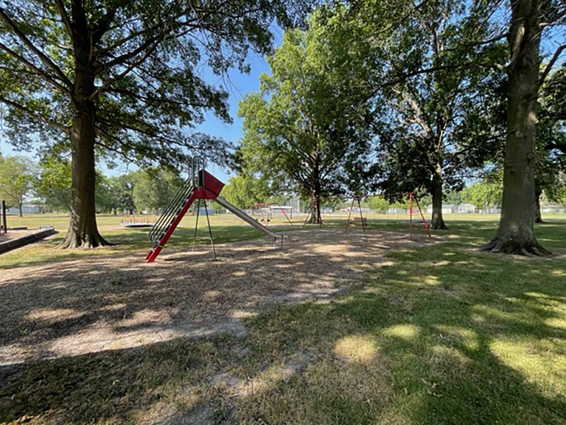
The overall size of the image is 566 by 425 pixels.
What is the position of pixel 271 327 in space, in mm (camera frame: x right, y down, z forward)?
(-142, 1376, 3010)

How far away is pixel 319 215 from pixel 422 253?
48.3ft

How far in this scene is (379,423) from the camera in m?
1.64

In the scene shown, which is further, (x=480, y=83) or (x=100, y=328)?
(x=480, y=83)

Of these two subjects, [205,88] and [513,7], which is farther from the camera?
[205,88]

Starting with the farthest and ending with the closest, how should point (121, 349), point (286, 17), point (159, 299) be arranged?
1. point (286, 17)
2. point (159, 299)
3. point (121, 349)

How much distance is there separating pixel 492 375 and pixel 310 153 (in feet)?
68.0

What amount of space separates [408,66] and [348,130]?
20.8ft

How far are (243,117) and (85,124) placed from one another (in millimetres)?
14808

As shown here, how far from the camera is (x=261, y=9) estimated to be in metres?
6.08

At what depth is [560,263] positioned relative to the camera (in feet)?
19.6

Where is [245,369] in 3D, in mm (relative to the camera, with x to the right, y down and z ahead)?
(-330, 1386, 2219)

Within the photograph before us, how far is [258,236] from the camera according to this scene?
13.1 meters

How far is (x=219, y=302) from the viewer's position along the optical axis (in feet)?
12.5

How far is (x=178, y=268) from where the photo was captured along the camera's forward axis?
5809 millimetres

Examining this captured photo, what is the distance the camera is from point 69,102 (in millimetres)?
10055

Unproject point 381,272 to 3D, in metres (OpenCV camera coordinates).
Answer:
(2.14, 1.32, 5.48)

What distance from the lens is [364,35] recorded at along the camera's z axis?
8.56m

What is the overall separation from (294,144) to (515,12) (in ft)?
49.9

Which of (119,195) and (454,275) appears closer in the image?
(454,275)

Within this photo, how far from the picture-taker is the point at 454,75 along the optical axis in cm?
911

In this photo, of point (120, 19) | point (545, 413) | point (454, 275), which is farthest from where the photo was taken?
point (120, 19)

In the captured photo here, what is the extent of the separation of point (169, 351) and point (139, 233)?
14.3 m
